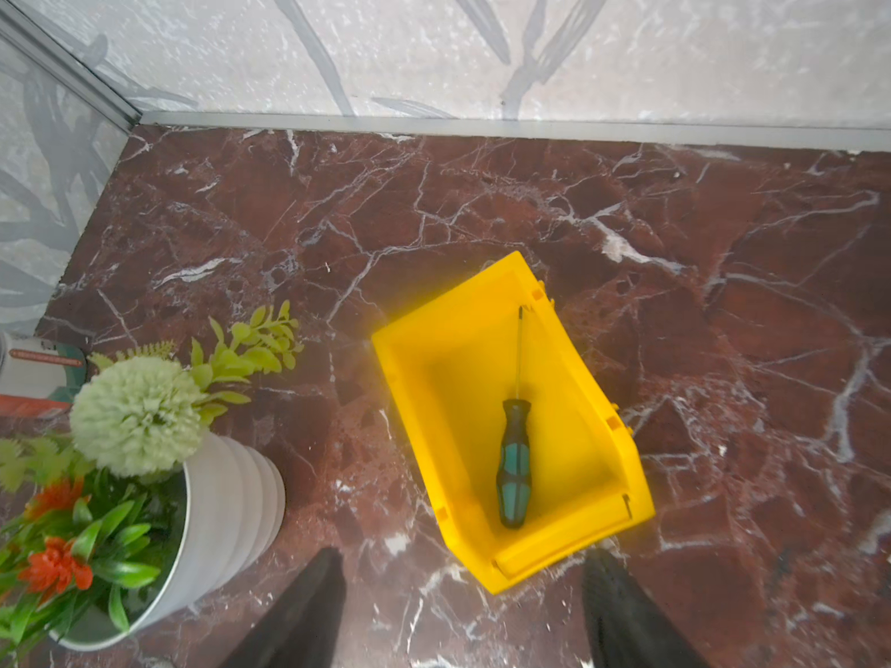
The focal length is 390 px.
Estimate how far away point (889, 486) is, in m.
0.246
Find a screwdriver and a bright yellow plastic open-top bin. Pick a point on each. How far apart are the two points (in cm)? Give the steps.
Screwdriver: pixel (512, 481), depth ≈ 27.5 cm
Bright yellow plastic open-top bin: pixel (446, 353), depth ≈ 33.9 cm
Difference across the image ≈ 9.7 cm
Depth difference = 33.9 − 27.5 = 6.4 cm
Distance = √(difference across the image² + depth difference²) = √(9.7² + 6.4²) = 11.6 cm
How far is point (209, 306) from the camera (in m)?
0.426
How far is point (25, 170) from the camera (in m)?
0.509
